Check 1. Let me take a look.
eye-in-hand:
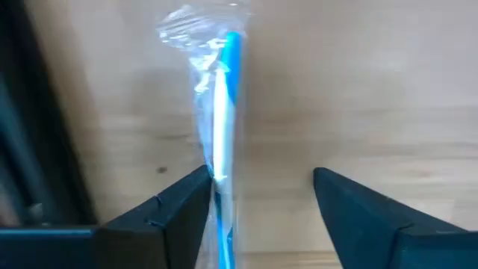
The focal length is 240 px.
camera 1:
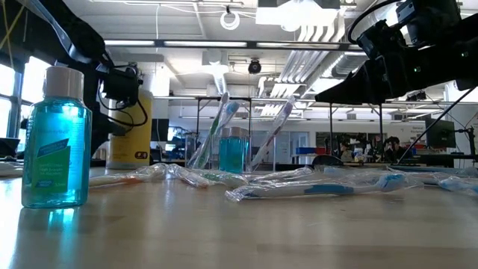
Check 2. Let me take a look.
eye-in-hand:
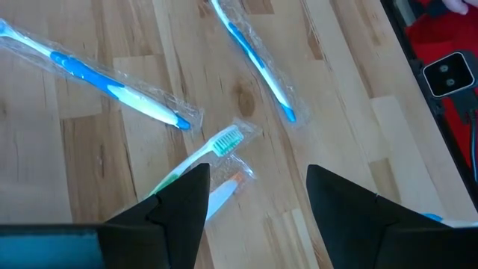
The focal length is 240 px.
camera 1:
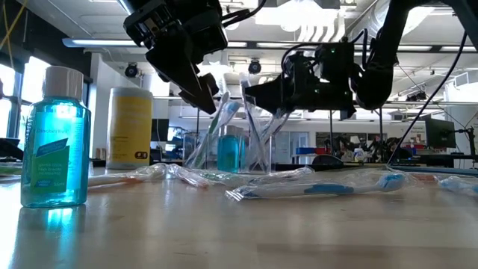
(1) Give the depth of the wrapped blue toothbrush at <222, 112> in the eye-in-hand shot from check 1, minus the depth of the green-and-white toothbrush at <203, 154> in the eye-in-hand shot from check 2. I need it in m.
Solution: -0.116 m
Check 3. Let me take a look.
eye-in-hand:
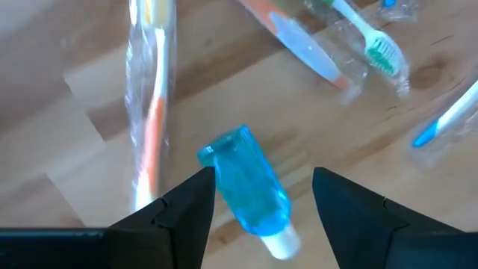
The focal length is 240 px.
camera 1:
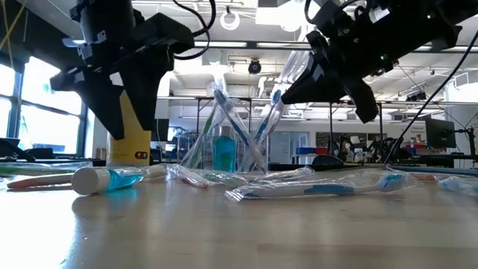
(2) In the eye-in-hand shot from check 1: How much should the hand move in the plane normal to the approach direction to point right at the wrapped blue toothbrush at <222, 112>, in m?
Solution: 0.016 m left / 0.034 m up
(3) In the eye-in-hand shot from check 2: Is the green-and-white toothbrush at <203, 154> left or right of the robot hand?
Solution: Left
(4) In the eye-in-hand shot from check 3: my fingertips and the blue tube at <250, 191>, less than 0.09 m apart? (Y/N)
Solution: Y
